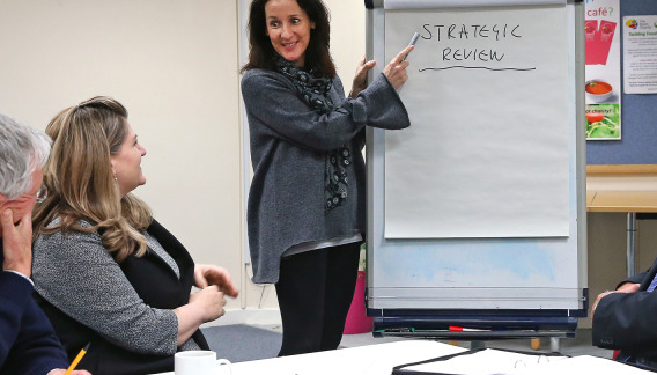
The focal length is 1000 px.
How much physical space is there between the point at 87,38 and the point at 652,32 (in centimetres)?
309

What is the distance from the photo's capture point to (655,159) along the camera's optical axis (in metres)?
5.24

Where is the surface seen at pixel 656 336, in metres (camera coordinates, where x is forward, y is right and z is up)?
(2.14, 0.72, -0.33)

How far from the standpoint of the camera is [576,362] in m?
1.89

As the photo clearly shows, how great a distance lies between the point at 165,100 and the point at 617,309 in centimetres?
387

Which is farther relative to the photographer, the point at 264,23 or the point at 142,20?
the point at 142,20

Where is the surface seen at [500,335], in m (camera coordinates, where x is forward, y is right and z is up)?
(2.78, 0.49, -0.42)

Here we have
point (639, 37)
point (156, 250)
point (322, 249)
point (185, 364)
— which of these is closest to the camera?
point (185, 364)

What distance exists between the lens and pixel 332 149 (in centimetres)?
296

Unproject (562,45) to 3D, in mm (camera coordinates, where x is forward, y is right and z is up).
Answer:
(2797, 668, 405)

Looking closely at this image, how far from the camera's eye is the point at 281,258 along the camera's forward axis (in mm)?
2929

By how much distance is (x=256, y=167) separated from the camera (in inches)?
120

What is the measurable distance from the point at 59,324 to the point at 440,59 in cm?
128

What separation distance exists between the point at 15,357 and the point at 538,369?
0.99 m

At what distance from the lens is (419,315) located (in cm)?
286

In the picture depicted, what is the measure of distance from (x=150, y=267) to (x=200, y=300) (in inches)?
5.6

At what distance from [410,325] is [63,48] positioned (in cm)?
341

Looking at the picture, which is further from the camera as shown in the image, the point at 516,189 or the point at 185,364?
the point at 516,189

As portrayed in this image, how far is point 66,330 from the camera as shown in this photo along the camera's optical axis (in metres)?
2.33

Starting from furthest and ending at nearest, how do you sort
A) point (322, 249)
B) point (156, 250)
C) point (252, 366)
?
point (322, 249) → point (156, 250) → point (252, 366)

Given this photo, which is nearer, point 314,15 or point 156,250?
point 156,250

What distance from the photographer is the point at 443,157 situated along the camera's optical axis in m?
2.86

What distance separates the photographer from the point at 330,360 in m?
2.08
